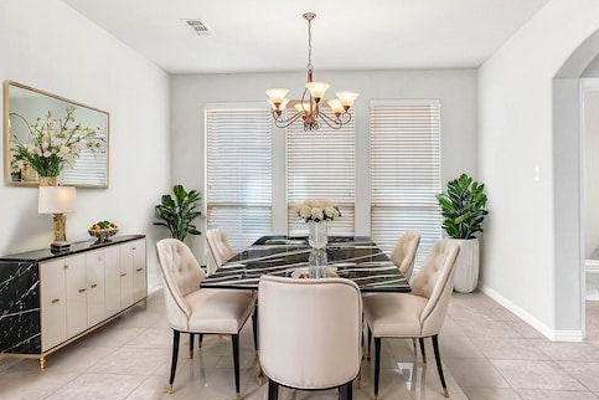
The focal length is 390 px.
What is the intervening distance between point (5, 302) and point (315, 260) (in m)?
2.14

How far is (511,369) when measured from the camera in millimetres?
2852

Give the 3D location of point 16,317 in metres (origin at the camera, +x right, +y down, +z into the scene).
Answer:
(-1.93, 0.80, 2.73)

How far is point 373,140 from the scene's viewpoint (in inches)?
215

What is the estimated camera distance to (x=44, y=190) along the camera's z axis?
2.96 m

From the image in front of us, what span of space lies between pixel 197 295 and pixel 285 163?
9.74 feet

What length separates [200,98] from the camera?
18.5ft

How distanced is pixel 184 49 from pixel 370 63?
2313 millimetres

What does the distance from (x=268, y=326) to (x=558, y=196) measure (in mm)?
2823

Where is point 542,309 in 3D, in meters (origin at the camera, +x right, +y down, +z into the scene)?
(2.20, 0.99, 3.55)

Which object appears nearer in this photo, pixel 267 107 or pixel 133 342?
pixel 133 342

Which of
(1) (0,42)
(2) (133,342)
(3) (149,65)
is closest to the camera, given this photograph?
(1) (0,42)

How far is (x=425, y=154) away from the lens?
5.44m

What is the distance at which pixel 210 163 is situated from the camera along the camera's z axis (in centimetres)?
572

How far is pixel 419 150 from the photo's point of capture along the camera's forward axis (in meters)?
5.44

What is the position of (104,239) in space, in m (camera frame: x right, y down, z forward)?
(-1.81, 0.36, 3.69)

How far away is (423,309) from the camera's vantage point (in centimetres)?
253

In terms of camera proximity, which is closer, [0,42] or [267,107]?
[0,42]

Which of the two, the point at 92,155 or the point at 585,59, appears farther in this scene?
the point at 92,155

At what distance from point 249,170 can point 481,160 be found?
3.16 metres

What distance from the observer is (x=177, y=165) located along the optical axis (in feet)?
18.8

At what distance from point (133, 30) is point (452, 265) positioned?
3791mm

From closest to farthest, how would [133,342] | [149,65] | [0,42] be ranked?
[0,42]
[133,342]
[149,65]
